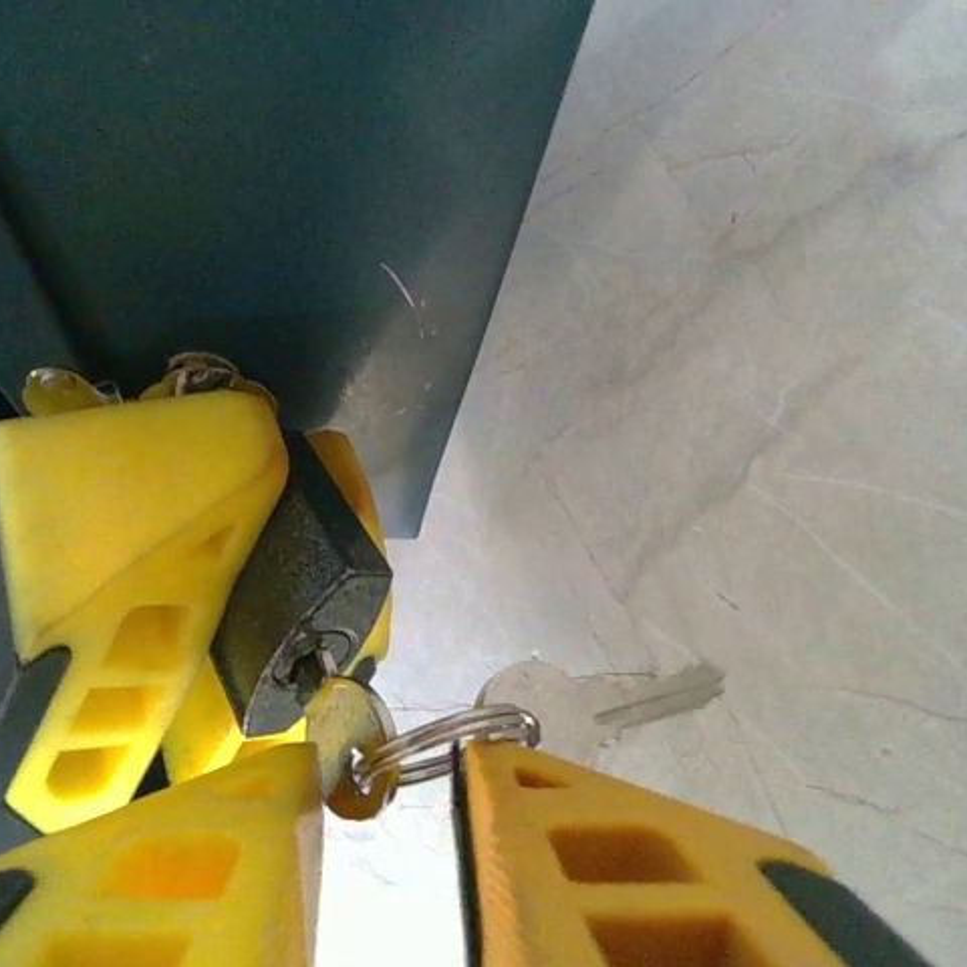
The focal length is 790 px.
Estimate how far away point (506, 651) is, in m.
0.197
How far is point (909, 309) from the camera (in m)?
0.118
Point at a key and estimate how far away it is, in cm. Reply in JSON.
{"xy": [343, 728], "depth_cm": 9.5}
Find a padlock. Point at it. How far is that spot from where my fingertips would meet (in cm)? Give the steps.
Where the fingertips would meet: pixel (390, 784), depth ~ 9.3 cm
Padlock: pixel (317, 585), depth ~ 9.4 cm
Ahead = object depth - fingertip depth = 9.4 - 9.3 = 0.1 cm
Right of the fingertips ~ -0.9 cm
Down from the fingertips ~ -2.3 cm
Total distance = sqrt(ahead**2 + right**2 + down**2) = sqrt(0.1**2 + (-0.9)**2 + (-2.3)**2) = 2.5 cm
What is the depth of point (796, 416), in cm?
13.3
